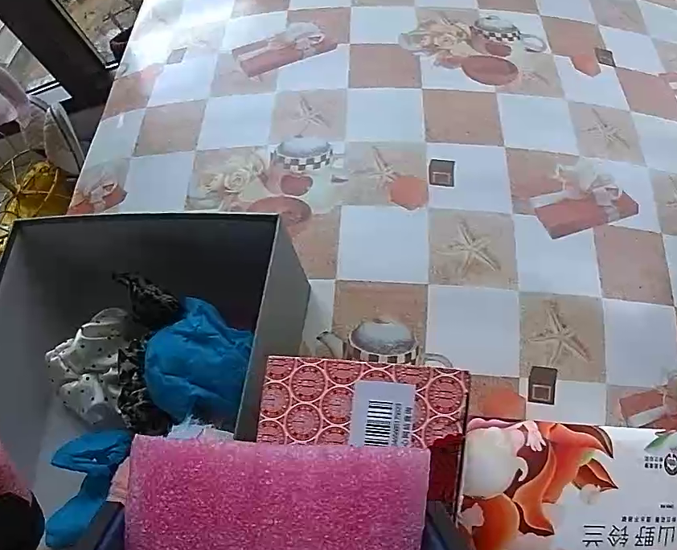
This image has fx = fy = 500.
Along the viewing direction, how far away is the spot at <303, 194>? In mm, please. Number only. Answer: 388
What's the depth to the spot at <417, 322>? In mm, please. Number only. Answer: 336
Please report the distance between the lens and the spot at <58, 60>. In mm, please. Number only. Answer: 930
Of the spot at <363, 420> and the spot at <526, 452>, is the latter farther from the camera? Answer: yes
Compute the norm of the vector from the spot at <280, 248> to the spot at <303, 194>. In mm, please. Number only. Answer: 126
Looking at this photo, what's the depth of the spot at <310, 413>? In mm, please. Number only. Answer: 174
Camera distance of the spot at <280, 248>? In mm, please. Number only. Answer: 272
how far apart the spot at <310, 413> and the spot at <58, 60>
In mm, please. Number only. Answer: 1119
